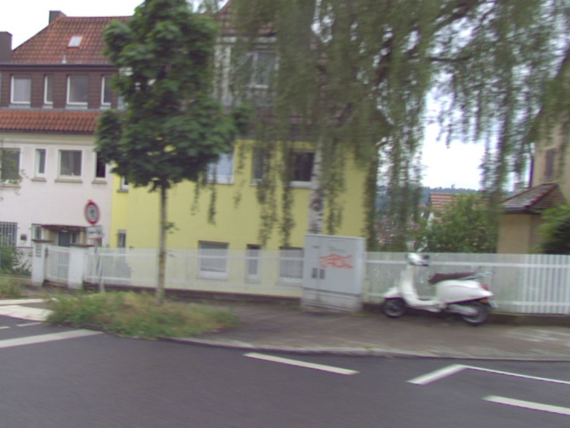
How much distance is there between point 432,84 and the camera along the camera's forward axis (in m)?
10.0

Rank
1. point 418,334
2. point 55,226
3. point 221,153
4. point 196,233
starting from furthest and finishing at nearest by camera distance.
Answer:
1. point 55,226
2. point 196,233
3. point 418,334
4. point 221,153

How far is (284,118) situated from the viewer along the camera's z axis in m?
12.3

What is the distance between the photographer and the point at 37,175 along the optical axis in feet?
78.7

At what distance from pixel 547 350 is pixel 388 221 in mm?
4651

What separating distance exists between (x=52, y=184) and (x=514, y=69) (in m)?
17.8

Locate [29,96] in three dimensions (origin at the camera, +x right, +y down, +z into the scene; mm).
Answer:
(-10611, -4790, 24677)

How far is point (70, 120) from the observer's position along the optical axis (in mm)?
24000

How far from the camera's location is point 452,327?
10913 millimetres

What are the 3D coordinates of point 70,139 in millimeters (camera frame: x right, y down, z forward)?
(-8455, -2899, 23660)

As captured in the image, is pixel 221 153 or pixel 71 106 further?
pixel 71 106

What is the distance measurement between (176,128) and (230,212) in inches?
413

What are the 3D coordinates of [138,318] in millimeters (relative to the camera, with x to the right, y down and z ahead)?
(-2331, 1610, 9707)

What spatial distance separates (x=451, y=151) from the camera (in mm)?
16063

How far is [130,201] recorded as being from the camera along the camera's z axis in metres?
23.8

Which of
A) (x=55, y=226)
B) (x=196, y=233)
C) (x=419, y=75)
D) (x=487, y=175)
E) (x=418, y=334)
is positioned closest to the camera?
(x=418, y=334)

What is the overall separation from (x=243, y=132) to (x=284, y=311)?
3821 millimetres

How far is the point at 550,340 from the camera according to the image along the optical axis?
1009cm

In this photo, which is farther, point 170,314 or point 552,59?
point 552,59

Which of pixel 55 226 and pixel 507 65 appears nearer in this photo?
pixel 507 65

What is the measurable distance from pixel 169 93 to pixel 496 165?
7.52 m

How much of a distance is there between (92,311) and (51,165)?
605 inches

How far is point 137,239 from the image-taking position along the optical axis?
19.9 meters
